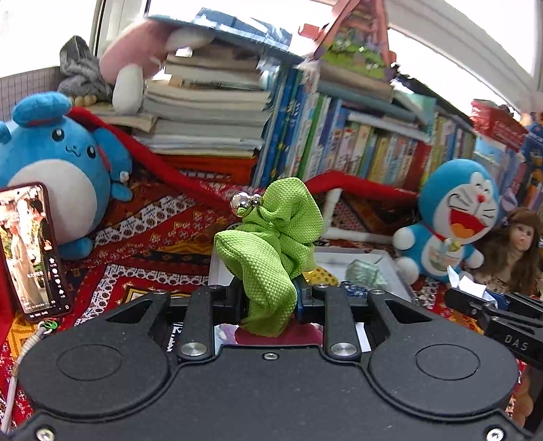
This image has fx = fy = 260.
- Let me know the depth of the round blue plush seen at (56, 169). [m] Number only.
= 0.224
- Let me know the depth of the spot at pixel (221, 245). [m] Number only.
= 0.114
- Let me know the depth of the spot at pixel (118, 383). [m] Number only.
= 0.042
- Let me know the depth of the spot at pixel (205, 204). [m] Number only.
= 0.403
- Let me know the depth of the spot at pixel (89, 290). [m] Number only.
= 0.273
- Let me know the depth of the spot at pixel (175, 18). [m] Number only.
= 0.253
